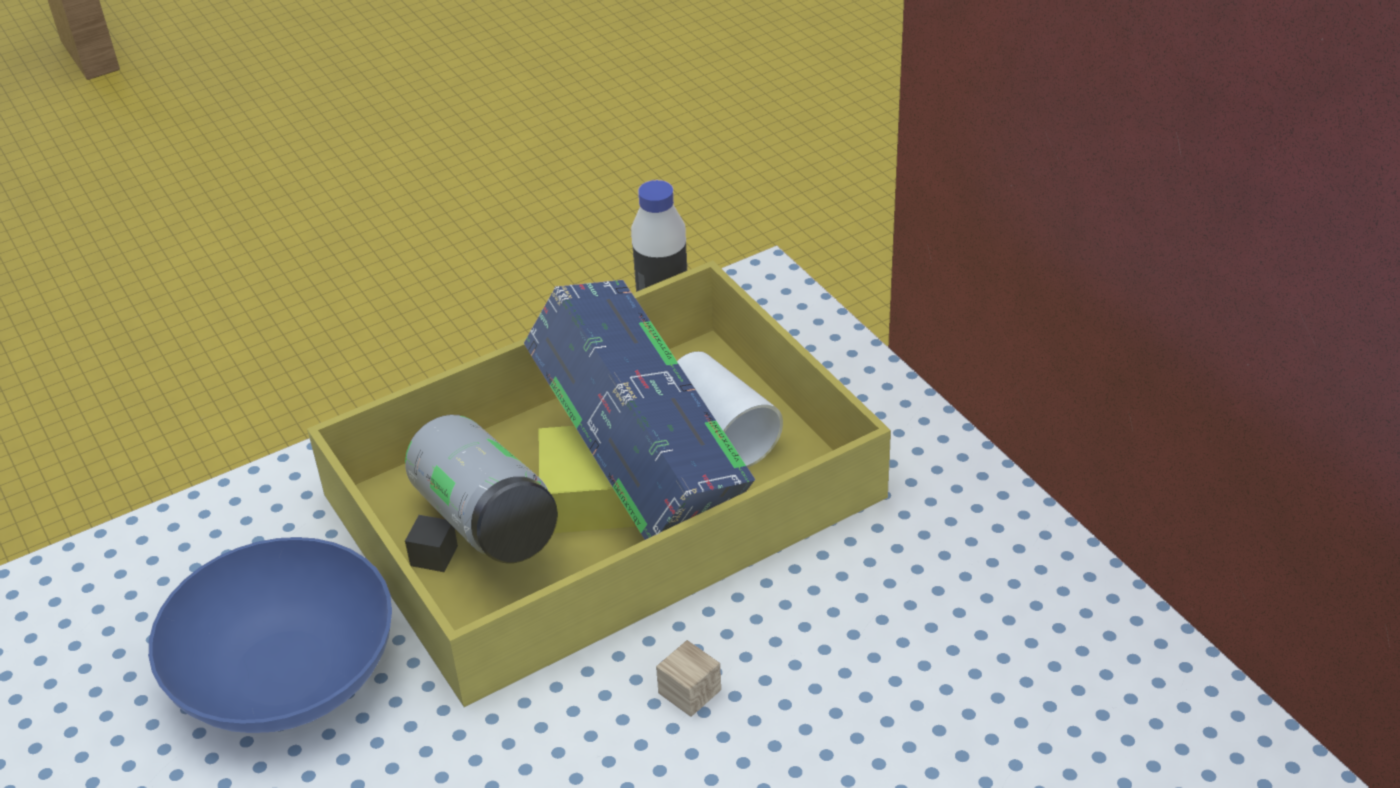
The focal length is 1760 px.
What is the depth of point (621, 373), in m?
1.339
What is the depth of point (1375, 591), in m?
1.337
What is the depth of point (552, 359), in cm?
138.7
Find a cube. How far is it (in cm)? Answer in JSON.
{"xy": [688, 678], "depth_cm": 124.5}
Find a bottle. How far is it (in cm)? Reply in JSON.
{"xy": [657, 236], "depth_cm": 151.7}
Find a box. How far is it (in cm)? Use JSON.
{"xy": [634, 406], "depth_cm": 132.1}
